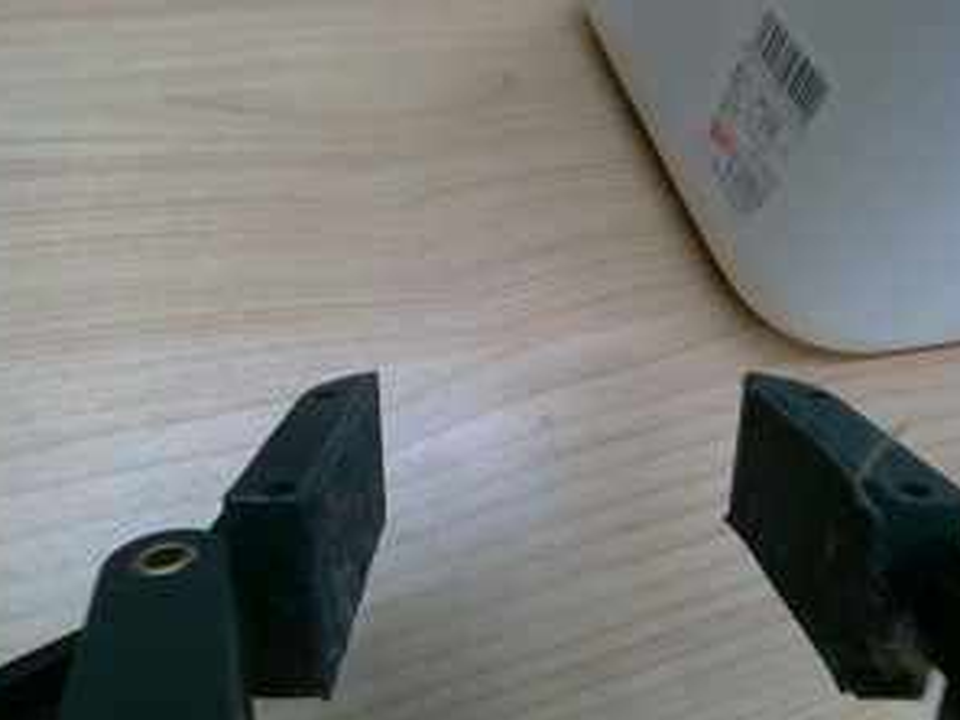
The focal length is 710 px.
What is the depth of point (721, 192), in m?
0.164
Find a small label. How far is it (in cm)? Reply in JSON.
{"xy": [780, 85], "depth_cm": 13.7}
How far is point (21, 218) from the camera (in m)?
0.162
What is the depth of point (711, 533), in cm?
15.0
